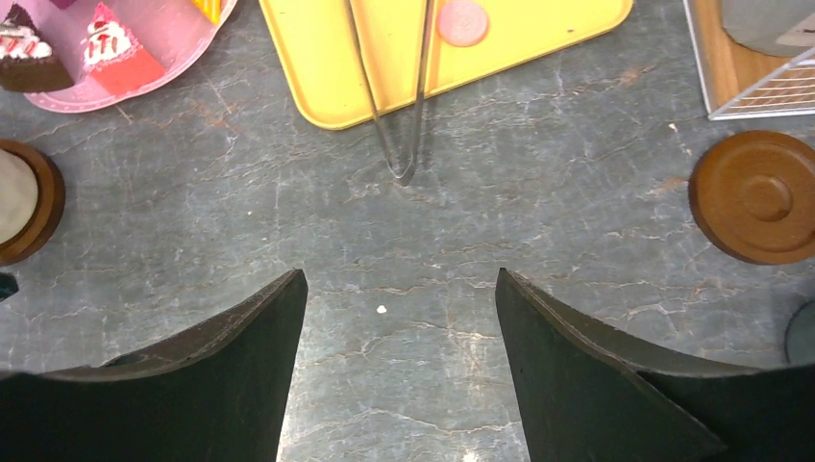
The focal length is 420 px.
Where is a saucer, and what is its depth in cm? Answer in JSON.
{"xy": [754, 197], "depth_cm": 32.9}
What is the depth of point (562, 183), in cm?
34.2
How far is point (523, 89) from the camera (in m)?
0.36
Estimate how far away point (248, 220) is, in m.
0.34
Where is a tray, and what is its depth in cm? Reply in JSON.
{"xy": [519, 48], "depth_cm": 36.0}
